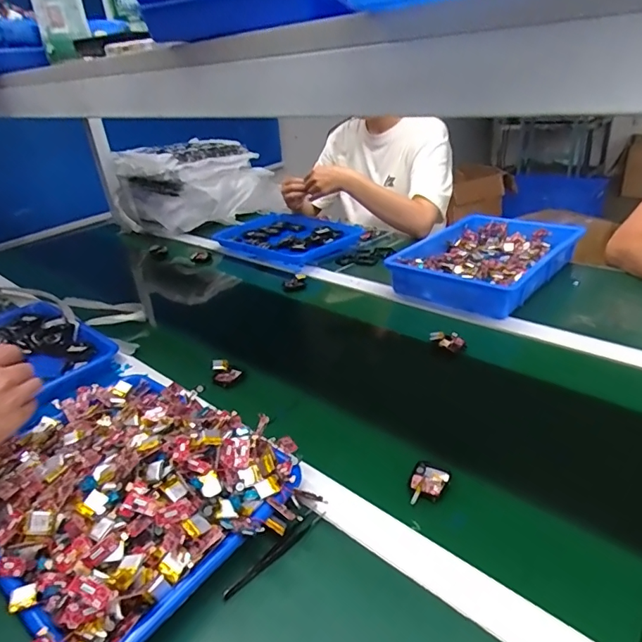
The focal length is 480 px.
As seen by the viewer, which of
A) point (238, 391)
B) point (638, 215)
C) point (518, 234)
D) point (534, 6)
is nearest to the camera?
point (534, 6)

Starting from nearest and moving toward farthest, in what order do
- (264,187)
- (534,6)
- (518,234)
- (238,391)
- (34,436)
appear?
(534,6), (34,436), (238,391), (518,234), (264,187)

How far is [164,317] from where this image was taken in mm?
1617

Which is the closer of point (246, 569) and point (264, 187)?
point (246, 569)

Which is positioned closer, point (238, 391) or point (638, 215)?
point (238, 391)

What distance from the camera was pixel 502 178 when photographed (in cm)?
251.9

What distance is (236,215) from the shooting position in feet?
4.362

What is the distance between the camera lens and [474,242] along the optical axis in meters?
1.017

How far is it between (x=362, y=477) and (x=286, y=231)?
0.659 meters

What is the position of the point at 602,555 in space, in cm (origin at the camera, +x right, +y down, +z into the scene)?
(23.9, 20.0, 40.6)

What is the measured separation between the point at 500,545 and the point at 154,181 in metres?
1.184

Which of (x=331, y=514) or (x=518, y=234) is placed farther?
(x=518, y=234)

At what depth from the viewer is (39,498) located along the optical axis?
0.445 meters

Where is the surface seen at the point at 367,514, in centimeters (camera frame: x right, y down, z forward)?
(4.8, 19.7, 48.5)

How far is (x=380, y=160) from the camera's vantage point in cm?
123.6

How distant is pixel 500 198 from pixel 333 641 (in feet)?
7.902

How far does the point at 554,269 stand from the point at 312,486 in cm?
62.6

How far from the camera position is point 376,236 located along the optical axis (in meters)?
1.126

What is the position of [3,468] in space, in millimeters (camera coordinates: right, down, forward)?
(-332, 154, 499)

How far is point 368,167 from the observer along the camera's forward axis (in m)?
1.266

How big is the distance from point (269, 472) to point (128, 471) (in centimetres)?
13.1

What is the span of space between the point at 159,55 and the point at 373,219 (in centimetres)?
89.6

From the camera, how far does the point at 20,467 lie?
483 mm
